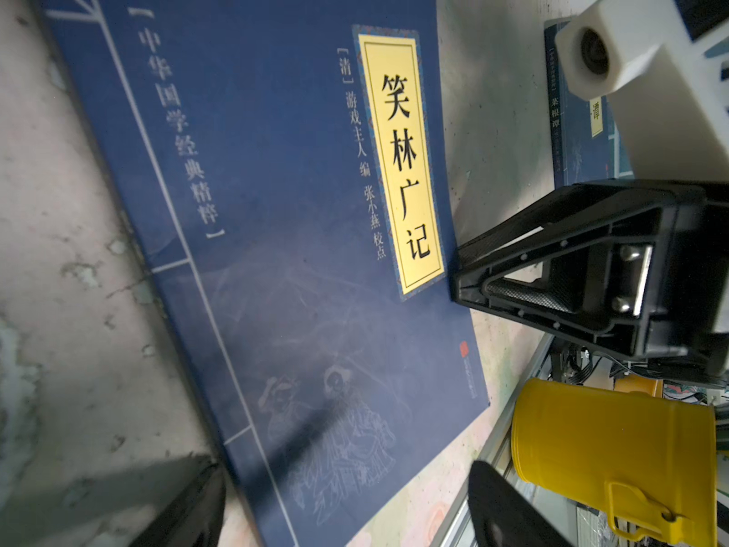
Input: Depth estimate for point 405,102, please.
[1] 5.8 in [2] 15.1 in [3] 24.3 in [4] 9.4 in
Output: 1
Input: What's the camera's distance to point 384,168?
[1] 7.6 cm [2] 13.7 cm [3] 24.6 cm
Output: 2
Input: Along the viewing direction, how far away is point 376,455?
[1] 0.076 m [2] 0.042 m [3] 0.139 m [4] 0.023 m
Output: 3
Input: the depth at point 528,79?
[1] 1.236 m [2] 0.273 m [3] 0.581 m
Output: 2
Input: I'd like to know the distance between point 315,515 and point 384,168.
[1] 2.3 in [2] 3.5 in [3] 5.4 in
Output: 3
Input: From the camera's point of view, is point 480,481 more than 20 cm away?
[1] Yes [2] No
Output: 2
